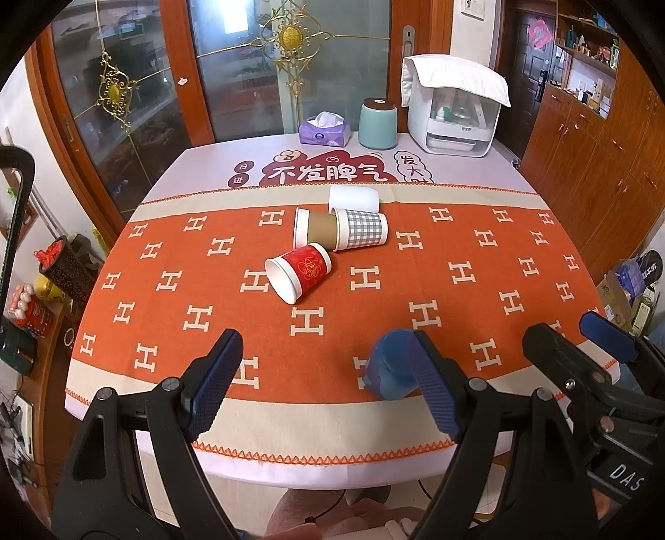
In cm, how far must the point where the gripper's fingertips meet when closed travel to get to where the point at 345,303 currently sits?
26.1

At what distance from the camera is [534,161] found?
66.34 inches

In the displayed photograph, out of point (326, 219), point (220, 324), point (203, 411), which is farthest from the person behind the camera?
point (326, 219)

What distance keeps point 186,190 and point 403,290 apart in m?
0.596

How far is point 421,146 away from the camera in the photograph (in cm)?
69.5

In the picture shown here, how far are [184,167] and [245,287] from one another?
1.834ft

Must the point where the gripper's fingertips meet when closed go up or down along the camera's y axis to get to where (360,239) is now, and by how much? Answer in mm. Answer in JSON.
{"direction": "up", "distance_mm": 72}

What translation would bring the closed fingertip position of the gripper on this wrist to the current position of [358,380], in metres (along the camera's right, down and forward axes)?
(0.043, 0.123, 0.183)

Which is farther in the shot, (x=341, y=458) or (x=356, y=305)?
(x=356, y=305)

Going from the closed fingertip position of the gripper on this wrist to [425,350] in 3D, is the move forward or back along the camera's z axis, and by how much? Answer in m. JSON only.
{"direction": "back", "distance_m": 0.030}

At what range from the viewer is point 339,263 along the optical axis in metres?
0.437

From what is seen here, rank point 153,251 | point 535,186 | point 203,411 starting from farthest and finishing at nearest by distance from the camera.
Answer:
point 535,186 > point 153,251 > point 203,411

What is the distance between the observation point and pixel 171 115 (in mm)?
756

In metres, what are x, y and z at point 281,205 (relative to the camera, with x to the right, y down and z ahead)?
(-0.096, -0.122, 0.540)

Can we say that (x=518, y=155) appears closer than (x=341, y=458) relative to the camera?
No

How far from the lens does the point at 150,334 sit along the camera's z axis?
35.2cm

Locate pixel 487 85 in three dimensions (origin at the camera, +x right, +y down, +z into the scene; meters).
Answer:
(0.459, -0.501, 0.488)

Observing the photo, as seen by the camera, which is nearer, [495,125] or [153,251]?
[153,251]

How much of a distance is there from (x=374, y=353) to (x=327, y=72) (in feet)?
2.727

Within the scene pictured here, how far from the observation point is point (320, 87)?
0.716m

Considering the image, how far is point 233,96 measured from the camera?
2.299 ft

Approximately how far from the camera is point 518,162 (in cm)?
218.2

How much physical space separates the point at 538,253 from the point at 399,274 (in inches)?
14.27

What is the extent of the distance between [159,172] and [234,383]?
1056 millimetres

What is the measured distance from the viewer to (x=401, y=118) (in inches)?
29.84

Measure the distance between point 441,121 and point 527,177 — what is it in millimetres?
2132

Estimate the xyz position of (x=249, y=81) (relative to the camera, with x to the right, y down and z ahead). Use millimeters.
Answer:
(-255, -598, 665)
